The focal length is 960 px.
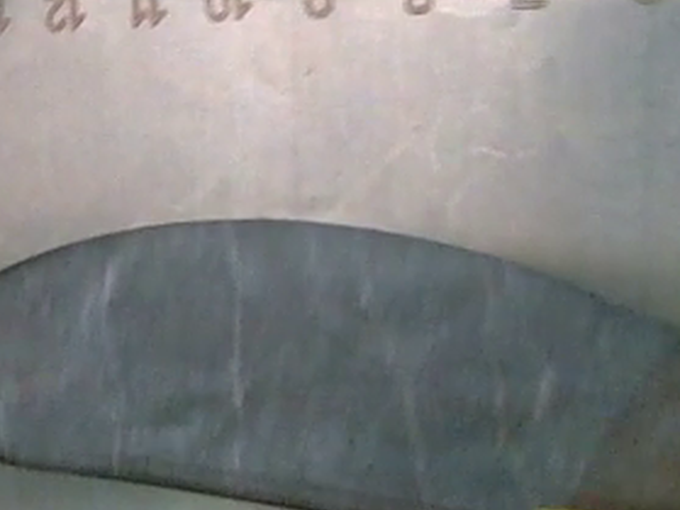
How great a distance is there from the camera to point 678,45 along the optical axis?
88mm

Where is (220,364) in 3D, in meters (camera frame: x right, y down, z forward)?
(-0.014, 0.012, 0.107)

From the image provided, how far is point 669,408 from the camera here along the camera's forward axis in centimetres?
9.3

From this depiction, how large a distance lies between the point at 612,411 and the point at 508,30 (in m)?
0.037

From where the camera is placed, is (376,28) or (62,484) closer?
(376,28)

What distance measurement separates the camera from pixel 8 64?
0.360 feet

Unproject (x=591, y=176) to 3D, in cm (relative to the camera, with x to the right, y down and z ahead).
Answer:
(2.3, -0.7, 9.2)

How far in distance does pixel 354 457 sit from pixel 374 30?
0.147ft

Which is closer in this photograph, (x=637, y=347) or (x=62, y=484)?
(x=637, y=347)

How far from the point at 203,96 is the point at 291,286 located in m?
0.023

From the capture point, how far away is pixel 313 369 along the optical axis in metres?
0.104

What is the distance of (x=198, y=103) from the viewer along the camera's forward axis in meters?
0.103

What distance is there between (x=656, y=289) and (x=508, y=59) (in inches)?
1.00

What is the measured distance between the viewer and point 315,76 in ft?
0.321

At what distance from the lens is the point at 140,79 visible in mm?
104

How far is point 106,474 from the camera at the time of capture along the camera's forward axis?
114 mm

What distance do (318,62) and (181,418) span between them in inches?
1.71

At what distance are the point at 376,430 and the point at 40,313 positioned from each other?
1.71 inches

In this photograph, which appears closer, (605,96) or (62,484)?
(605,96)

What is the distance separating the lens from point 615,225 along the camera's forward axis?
0.092 m

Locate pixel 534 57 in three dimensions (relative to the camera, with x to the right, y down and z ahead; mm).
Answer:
(18, -19, 91)
